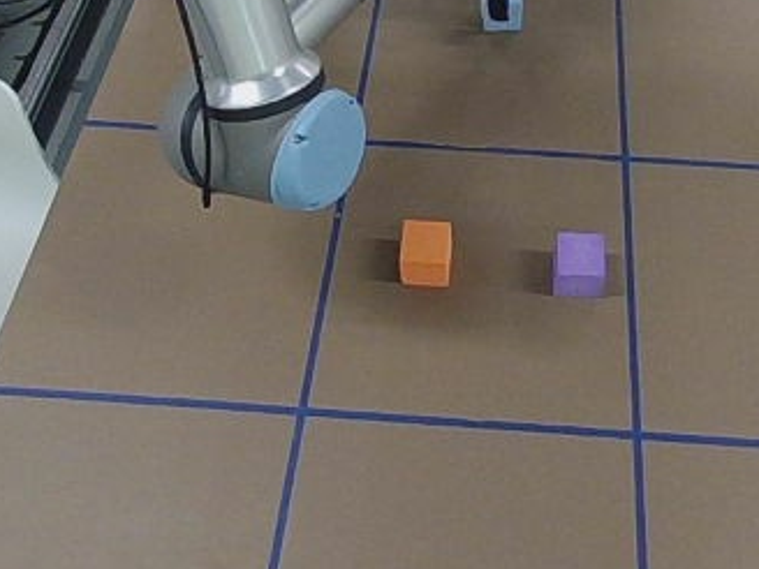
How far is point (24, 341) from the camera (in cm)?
106.6
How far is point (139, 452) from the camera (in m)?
0.988
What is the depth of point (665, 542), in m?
0.935
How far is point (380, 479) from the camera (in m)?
0.972
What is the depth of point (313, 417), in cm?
101.6
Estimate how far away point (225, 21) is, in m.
0.726
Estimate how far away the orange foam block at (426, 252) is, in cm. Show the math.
Opposite edges: (426, 220), (426, 285)
Physical size ≈ 8.6 cm
Size in the image = 285 − 220 = 65 px
Focal length ≈ 850 px
Distance = focal length × physical size ÷ size in the image = 850 × 8.6 ÷ 65 = 112.5 cm
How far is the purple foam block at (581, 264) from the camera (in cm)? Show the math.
Opposite edges: (581, 230), (581, 297)
Physical size ≈ 8.7 cm
Size in the image = 297 − 230 = 67 px
Distance = focal length × physical size ÷ size in the image = 850 × 8.7 ÷ 67 = 110.4 cm
